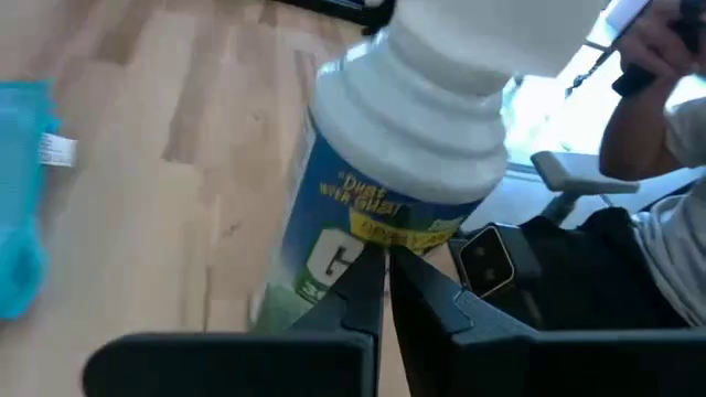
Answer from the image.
**distance camera pixel (348, 137)**
96 millimeters.

**distance camera pixel (398, 35)**
94 millimeters.

**distance camera pixel (488, 375)**
45 millimeters.

**distance camera pixel (428, 382)**
69 millimeters.

**distance camera pixel (424, 66)**
93 millimeters.

**distance camera pixel (50, 120)**
234 millimeters.

**please estimate depth for pixel (419, 205)**
100 millimeters.

